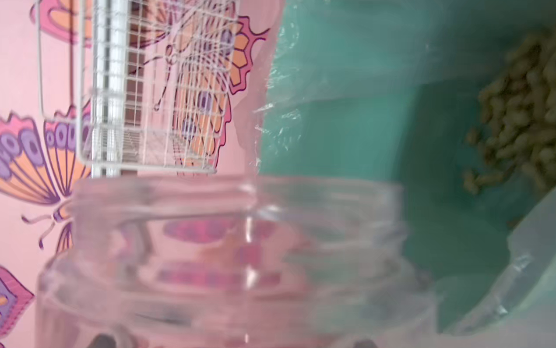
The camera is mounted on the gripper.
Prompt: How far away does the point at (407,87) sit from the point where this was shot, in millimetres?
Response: around 324 mm

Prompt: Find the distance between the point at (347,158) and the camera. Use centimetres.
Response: around 31.0 cm

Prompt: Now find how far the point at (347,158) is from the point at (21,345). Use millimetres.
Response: around 454 mm

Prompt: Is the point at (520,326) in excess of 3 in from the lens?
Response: yes

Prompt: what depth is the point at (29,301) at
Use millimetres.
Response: around 314 mm

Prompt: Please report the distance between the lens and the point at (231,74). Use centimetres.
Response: around 38.4 cm

